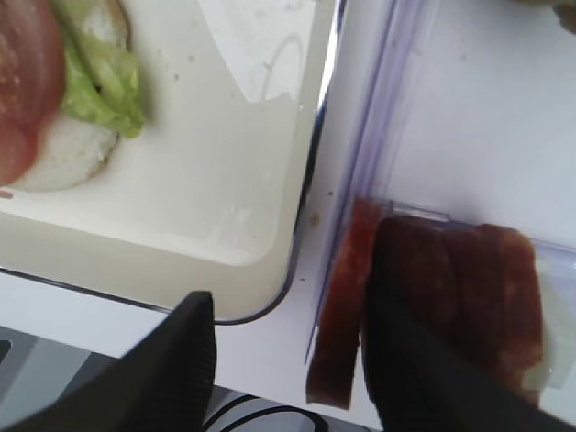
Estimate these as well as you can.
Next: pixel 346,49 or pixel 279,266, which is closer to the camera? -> pixel 346,49
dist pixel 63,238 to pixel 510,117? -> ~0.177 m
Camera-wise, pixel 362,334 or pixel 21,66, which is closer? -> pixel 362,334
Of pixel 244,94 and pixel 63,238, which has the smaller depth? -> pixel 244,94
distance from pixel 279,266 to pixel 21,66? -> ~0.108 m
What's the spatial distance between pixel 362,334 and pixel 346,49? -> ~0.092 m
